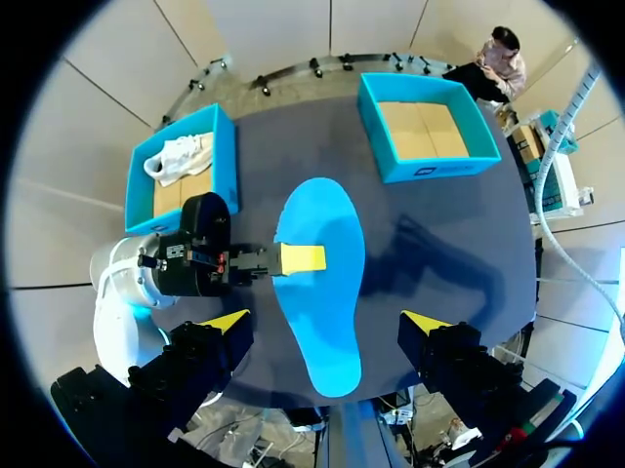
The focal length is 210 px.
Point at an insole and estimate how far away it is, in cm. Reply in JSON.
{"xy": [319, 216], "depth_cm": 19.9}
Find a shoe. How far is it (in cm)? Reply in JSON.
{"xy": [186, 155], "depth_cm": 46.2}
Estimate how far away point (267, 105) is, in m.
1.385
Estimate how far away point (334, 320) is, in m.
0.187
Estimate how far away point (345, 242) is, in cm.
19.3
